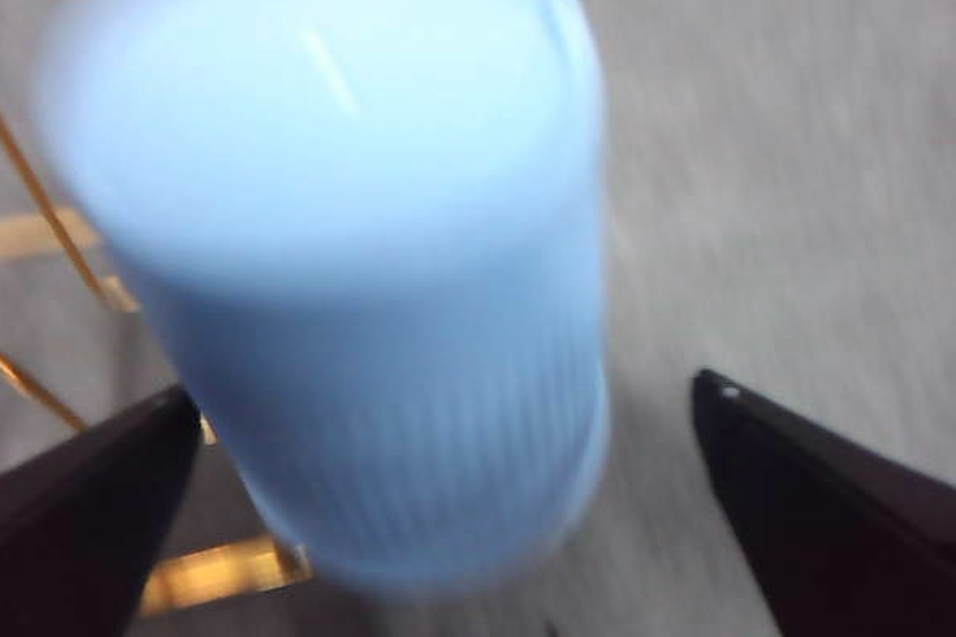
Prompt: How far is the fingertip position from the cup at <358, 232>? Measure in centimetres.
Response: 6.2 centimetres

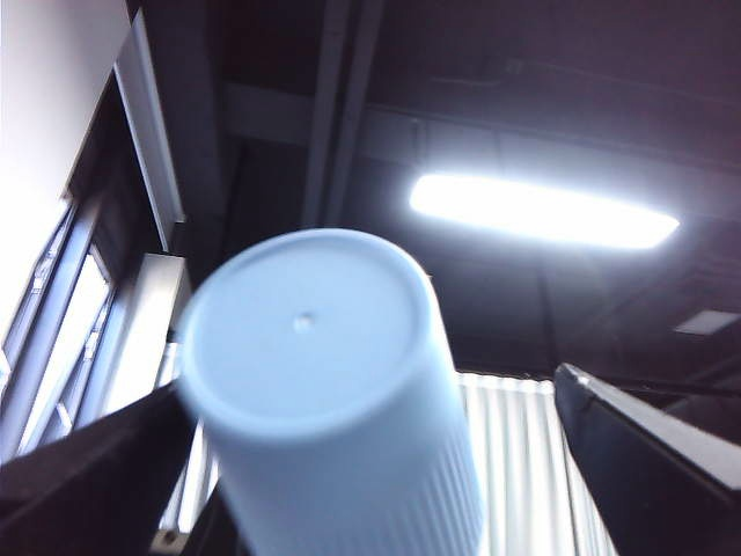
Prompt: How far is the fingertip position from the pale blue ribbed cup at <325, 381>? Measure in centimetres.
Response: 4.2 centimetres

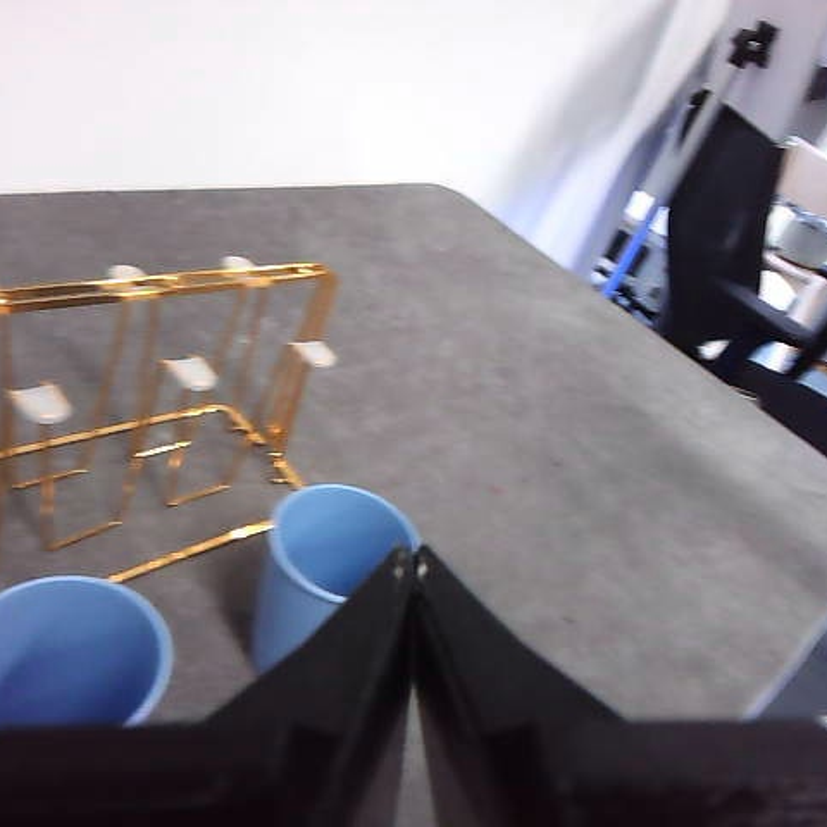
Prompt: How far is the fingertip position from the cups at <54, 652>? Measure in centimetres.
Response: 28.3 centimetres

